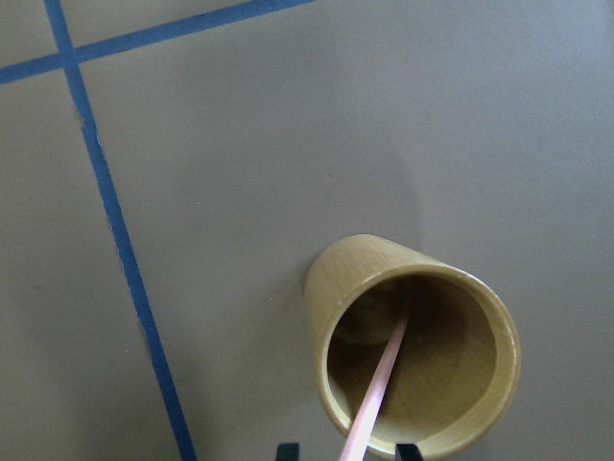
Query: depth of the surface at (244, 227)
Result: 29.7 cm
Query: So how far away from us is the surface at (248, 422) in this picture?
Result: 30.5 cm
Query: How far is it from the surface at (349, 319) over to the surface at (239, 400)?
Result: 9.4 cm
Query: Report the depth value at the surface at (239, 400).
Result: 30.4 cm
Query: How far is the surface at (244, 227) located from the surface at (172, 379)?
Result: 11.5 cm
